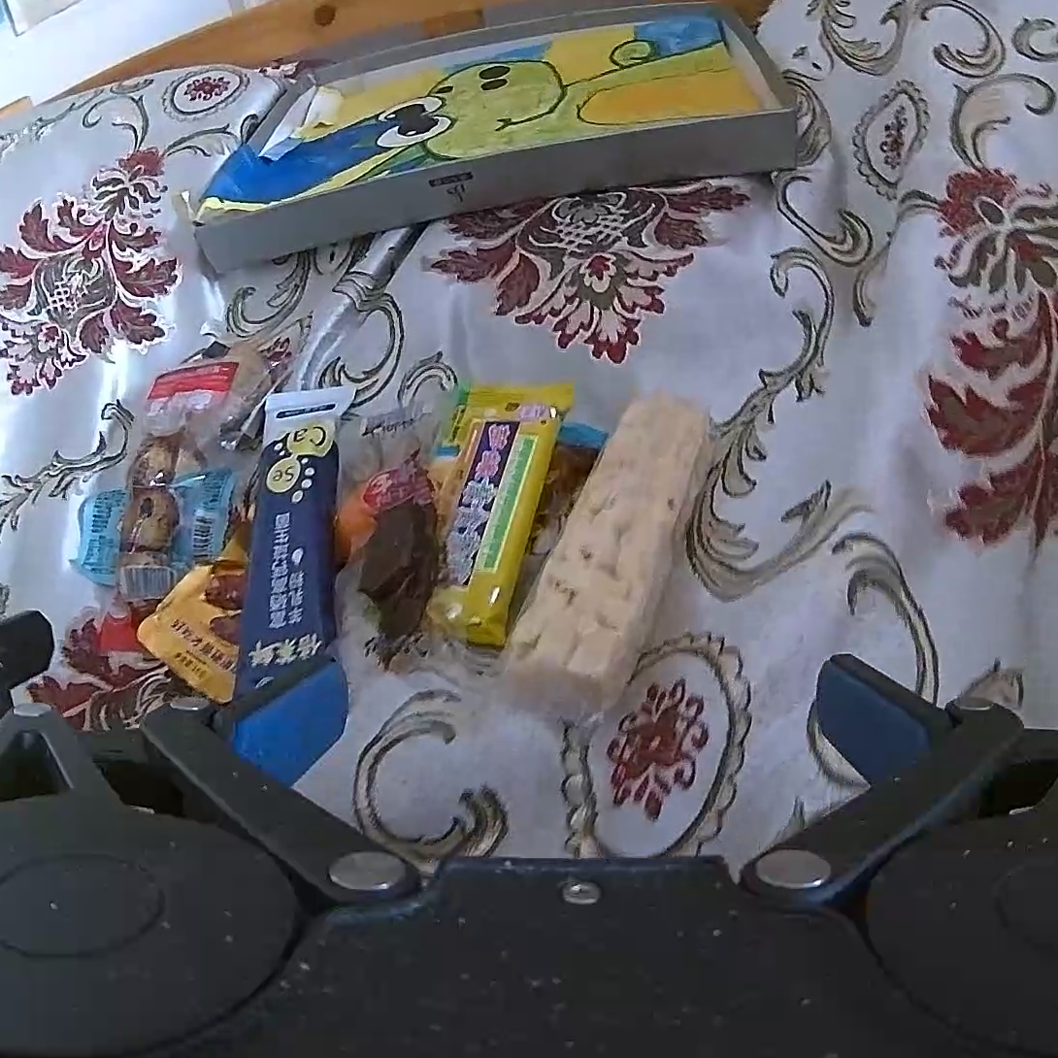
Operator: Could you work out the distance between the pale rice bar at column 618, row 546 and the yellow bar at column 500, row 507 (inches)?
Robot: Estimated: 2.1 in.
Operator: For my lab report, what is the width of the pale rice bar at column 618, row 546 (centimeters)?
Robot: Around 4.0 cm, I'd say.
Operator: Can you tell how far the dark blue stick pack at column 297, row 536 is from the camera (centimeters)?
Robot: Its depth is about 27.0 cm.
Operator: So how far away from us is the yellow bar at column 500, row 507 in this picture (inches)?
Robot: The camera is 10.6 in from the yellow bar at column 500, row 507.
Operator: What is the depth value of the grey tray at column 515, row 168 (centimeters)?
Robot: It's 35.2 cm away.
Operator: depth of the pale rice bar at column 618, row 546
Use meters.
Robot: Somewhere near 0.237 m.
